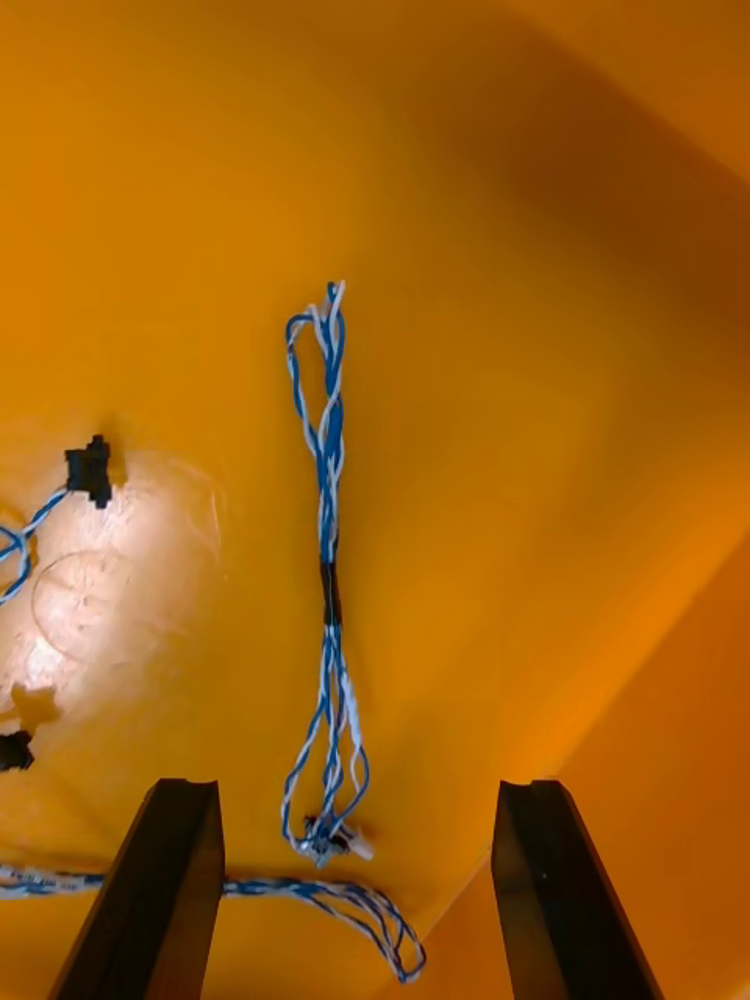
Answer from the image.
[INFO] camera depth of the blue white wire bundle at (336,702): 16 cm
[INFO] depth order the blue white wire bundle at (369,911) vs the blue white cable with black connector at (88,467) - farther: The blue white wire bundle
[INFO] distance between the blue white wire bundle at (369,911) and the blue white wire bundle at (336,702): 8 cm
